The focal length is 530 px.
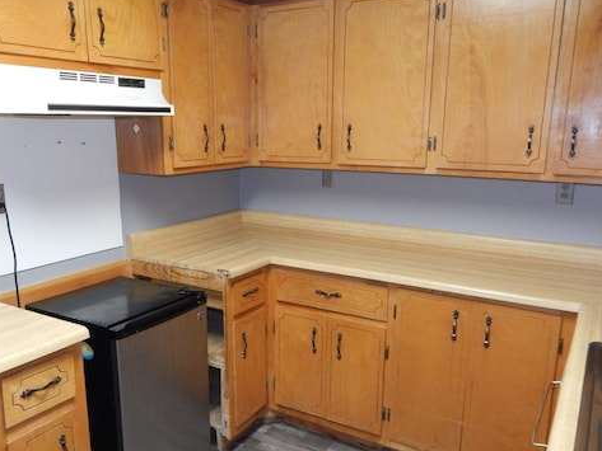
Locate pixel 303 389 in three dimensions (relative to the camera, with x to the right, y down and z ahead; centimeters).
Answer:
(1, 85, 271)

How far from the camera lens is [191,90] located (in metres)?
2.51

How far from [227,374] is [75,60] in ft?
4.92

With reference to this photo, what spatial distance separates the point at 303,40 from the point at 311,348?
1.58 meters

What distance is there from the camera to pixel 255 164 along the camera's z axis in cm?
297

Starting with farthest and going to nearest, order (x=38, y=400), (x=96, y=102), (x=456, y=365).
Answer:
(x=456, y=365), (x=96, y=102), (x=38, y=400)

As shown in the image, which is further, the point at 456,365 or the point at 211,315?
the point at 211,315

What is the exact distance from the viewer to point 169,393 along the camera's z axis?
213 cm

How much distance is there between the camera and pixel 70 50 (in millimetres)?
1919

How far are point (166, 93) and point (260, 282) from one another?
996mm

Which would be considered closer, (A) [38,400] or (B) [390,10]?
(A) [38,400]

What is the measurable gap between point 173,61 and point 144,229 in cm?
86

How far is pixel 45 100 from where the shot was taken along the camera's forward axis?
5.81 feet

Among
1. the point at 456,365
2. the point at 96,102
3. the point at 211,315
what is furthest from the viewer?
the point at 211,315

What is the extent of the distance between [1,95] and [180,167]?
0.90 metres

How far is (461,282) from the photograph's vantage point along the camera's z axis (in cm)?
227

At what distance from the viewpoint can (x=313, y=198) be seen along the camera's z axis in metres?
3.22

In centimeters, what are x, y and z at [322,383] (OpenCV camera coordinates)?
(11, 80, 266)

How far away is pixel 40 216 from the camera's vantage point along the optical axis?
7.31 ft

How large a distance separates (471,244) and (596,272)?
22.2 inches

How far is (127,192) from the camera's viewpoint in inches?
103

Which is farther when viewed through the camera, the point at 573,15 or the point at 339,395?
the point at 339,395

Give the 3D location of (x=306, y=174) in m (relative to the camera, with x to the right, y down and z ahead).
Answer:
(0.03, -0.31, 3.24)
